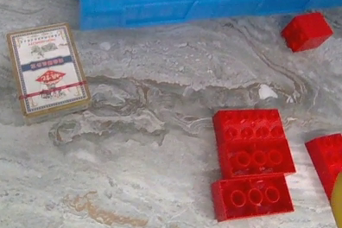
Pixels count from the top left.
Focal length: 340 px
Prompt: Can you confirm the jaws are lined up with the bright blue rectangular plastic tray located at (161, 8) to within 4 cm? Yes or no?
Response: yes

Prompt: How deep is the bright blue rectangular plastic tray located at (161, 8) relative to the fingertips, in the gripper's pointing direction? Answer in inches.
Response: The forward distance from the fingertips along the gripper's pointing direction to the bright blue rectangular plastic tray located at (161, 8) is 10.0 in.

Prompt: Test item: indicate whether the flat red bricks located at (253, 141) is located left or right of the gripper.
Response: To bring the tool in line with the flat red bricks located at (253, 141), nudge it right.

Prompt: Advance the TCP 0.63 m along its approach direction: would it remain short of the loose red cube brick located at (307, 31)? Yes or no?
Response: no

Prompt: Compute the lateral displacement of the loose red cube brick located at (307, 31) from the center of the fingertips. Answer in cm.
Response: Lining my fingers up with the loose red cube brick located at (307, 31) takes a sideways move of 16.6 cm right.

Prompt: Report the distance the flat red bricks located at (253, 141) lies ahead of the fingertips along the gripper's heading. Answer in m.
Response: The flat red bricks located at (253, 141) lies ahead of the gripper tips, along the gripper axis, by 0.183 m.

